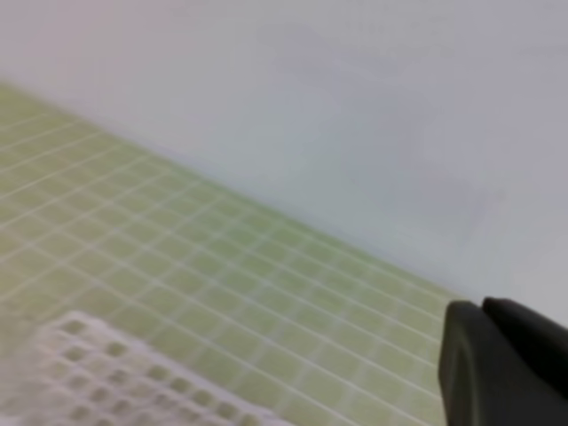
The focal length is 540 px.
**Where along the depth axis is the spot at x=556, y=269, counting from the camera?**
approx. 61.3 cm

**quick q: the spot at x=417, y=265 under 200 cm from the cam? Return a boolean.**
true

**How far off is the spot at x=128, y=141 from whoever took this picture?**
approx. 81.8 cm

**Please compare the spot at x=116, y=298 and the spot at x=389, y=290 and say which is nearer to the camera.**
the spot at x=116, y=298

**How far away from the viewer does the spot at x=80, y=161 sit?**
approx. 74.1 cm

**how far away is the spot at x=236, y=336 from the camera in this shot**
approx. 53.5 cm

